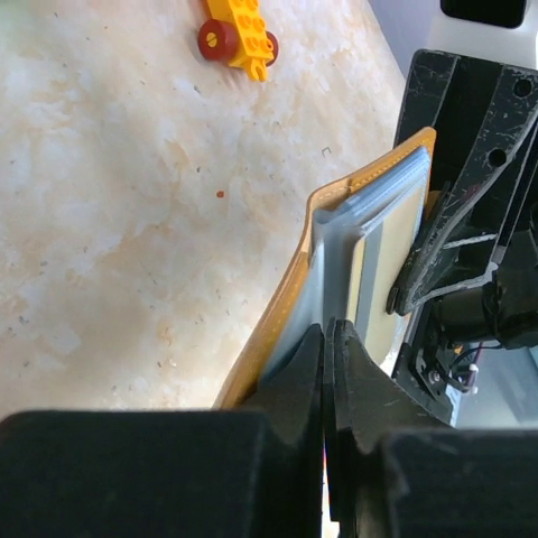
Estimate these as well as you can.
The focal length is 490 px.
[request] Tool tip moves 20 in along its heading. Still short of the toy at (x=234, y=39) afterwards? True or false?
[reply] False
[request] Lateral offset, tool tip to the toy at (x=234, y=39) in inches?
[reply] 2.7 left
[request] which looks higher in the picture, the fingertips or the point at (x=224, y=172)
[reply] The point at (x=224, y=172)
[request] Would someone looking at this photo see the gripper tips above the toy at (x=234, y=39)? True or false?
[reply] False
